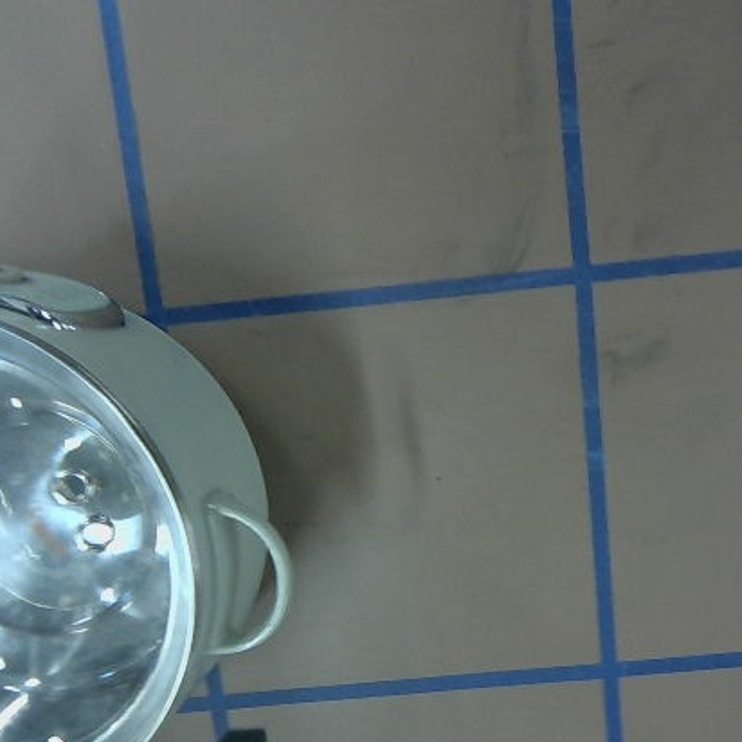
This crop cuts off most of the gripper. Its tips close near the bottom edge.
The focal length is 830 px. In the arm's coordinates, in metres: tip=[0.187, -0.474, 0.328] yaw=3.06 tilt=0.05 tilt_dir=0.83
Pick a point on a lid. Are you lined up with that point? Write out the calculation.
Lid: pixel (51, 593)
Going straight down, the gripper lands at: (494, 456)
Offset right in the image ≈ -0.233 m
Offset up in the image ≈ -0.059 m
Image right, in the arm's axes = (cos(yaw), sin(yaw)) = (cos(3.06), sin(3.06)) = (-0.997, 0.082)
Image up, in the arm's axes = (-sin(yaw), cos(yaw)) = (-0.082, -0.997)
Move = offset right × image right + offset up × image up = -0.233 × (-0.997, 0.082) + (-0.059) × (-0.082, -0.997) = (0.237, 0.040) m
Target = tip + move = (0.187, -0.474) + (0.237, 0.040) = (0.424, -0.434) m
Distance to move = √(0.237² + 0.040²) = 0.240 m
Lined up (within 0.02 m)? 0.240 ≥ 0.02, so no
